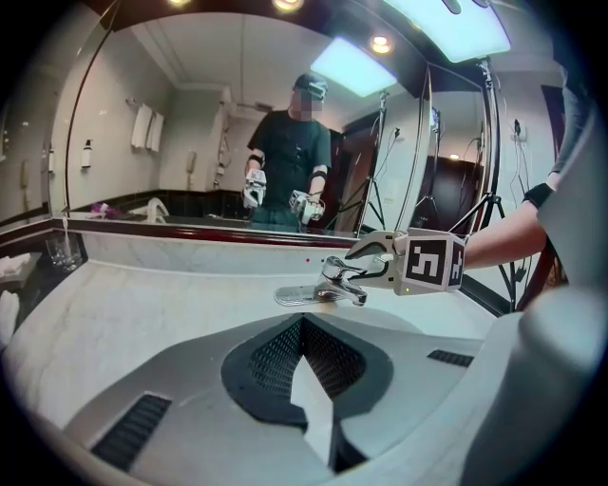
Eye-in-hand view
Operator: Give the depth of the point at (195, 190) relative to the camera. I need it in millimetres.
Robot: I'd estimate 1330 millimetres.
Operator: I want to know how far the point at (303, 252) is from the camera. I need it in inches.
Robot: About 16.4 inches from the camera.
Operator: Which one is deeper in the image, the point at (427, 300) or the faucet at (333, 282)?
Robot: Farther: the point at (427, 300)
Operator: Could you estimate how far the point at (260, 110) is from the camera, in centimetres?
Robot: Close to 154.9 centimetres.
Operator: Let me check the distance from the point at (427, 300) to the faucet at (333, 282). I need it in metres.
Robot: Looks like 0.425 metres.
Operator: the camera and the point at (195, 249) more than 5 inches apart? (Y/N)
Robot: Y
